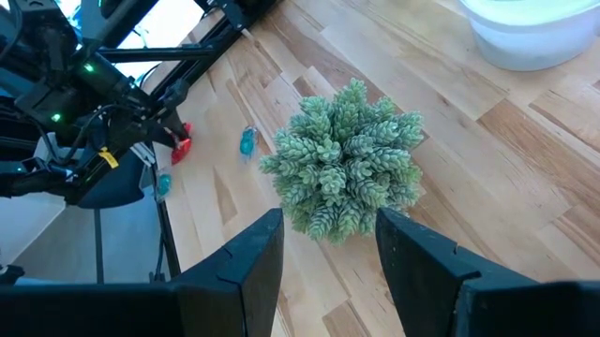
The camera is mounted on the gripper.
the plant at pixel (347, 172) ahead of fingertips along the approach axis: 5.5 inches
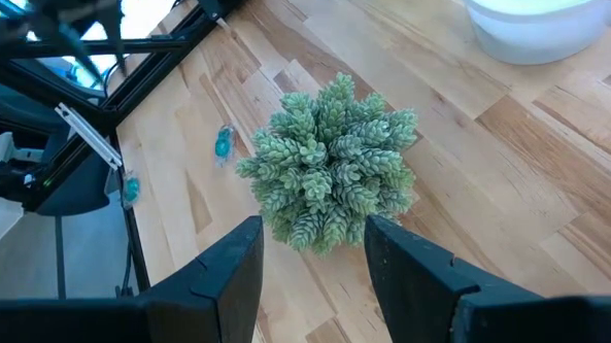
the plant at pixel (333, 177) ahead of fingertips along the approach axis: 5.4 inches
